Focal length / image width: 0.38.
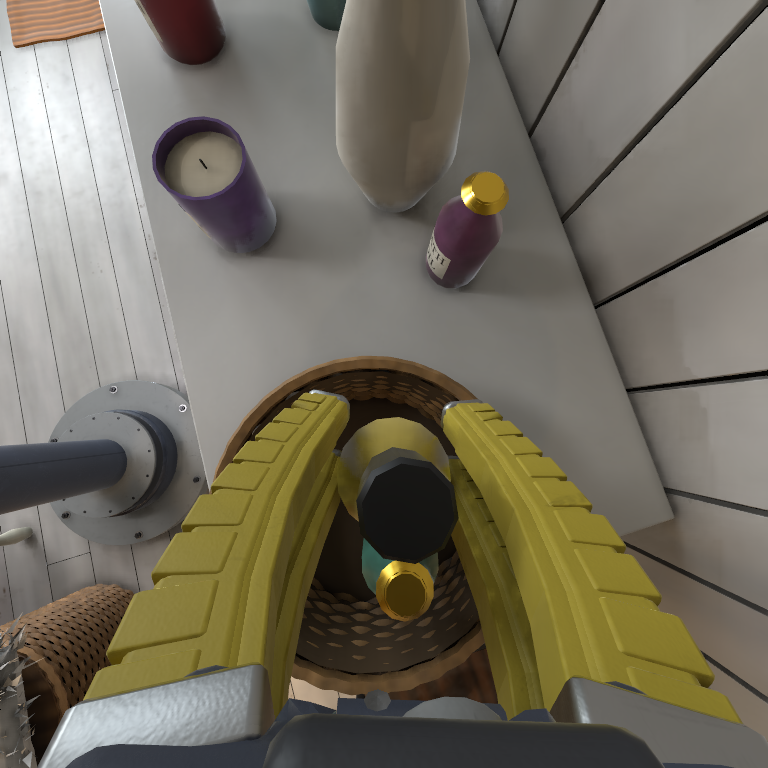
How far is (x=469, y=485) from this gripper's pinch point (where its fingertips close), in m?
0.037

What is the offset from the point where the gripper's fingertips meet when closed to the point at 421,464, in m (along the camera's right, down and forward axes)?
(0.005, -0.007, -0.064)

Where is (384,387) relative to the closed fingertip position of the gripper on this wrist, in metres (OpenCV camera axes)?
(-0.004, -0.024, 0.159)

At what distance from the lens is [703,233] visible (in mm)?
239

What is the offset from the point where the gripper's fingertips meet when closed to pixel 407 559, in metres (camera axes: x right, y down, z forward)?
(0.002, 0.015, -0.067)

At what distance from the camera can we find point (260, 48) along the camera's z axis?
15.19 inches

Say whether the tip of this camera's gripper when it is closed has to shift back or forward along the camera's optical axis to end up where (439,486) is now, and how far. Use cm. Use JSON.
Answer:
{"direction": "back", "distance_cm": 6.5}

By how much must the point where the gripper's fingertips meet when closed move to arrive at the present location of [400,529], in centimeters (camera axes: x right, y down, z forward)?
(0.0, 0.8, -6.7)

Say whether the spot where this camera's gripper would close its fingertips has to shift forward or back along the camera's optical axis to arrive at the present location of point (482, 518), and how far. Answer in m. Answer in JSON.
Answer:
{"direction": "back", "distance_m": 0.028}

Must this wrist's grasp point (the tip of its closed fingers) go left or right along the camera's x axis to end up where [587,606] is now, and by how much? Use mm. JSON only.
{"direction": "right", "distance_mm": 34}

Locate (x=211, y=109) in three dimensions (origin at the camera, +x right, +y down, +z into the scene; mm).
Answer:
(-205, -327, 374)

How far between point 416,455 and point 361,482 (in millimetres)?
19

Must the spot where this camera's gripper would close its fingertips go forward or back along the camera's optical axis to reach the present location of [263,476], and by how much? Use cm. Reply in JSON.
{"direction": "back", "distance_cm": 5.8}

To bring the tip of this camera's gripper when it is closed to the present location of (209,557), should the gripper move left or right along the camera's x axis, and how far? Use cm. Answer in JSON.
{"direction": "left", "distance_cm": 3.9}

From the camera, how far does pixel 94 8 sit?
4.253 ft

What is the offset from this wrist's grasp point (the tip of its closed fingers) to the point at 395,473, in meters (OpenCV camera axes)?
(-0.001, -0.005, -0.065)

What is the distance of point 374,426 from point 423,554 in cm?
6.0

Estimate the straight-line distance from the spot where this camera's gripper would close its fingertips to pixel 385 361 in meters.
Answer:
0.126

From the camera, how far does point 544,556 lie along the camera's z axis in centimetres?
7.0
